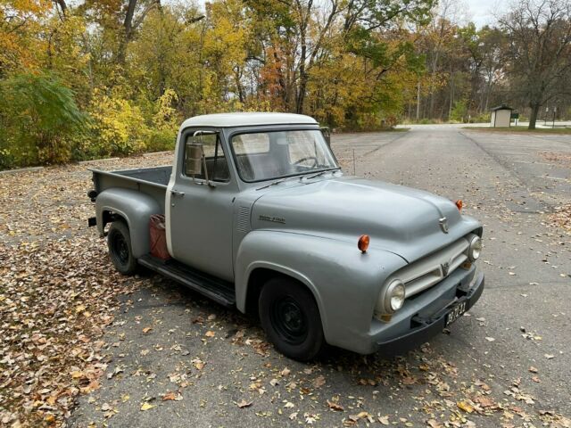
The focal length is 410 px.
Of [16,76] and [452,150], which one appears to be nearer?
[16,76]

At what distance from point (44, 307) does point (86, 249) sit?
2.06 meters

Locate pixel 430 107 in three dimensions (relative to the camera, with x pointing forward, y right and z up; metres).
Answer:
(72.00, 25.71, 18.91)

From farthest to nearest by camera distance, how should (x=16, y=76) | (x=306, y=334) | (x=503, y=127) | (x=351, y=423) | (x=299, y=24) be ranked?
(x=503, y=127)
(x=299, y=24)
(x=16, y=76)
(x=306, y=334)
(x=351, y=423)

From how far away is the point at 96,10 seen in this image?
28266 mm

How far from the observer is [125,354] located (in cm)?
369

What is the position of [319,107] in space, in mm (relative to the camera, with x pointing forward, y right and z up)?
(35938, 3041, 9438)

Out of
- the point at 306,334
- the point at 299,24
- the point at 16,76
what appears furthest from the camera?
the point at 299,24

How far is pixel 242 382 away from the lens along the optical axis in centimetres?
325

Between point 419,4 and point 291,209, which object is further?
point 419,4

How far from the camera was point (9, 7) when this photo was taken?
14.0 m

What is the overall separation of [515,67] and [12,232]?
4579 centimetres

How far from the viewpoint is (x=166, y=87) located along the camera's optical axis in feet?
77.0

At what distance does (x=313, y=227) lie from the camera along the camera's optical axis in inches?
128

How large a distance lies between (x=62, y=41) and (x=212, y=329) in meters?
16.5

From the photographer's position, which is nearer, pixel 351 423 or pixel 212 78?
pixel 351 423

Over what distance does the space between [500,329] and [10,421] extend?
423 cm

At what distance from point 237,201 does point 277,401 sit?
1705 mm

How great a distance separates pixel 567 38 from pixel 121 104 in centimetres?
3820

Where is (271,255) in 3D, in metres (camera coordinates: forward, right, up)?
(3.24, -0.11, -0.33)

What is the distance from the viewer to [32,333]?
4.09 m

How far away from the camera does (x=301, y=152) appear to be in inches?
167

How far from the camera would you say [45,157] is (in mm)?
14703
